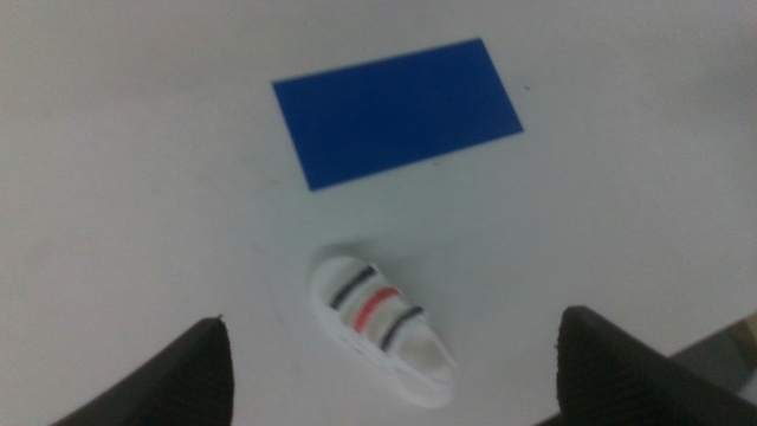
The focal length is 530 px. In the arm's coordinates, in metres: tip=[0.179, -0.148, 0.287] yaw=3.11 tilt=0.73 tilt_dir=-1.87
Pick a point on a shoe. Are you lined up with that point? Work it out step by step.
Shoe: at (381, 326)
Spot straight below the gripper: (304, 378)
Offset right in the picture ≈ 0.046 m
Offset up in the picture ≈ 0.029 m
Picture right, in the arm's axes = (cos(yaw), sin(yaw)) = (cos(3.11), sin(3.11)) = (-1.000, 0.032)
Picture up, in the arm's axes = (-sin(yaw), cos(yaw)) = (-0.032, -1.000)
Move = offset right · picture right + offset up · picture up = 0.046 · (-1.000, 0.032) + 0.029 · (-0.032, -1.000) = (-0.047, -0.028) m
Target = tip + move = (0.179, -0.148) + (-0.047, -0.028) = (0.132, -0.176) m
Length of the move = √((-0.047)² + (-0.028)²) = 0.055 m
Lined up (within 0.02 m)? 0.055 ≥ 0.02, so no
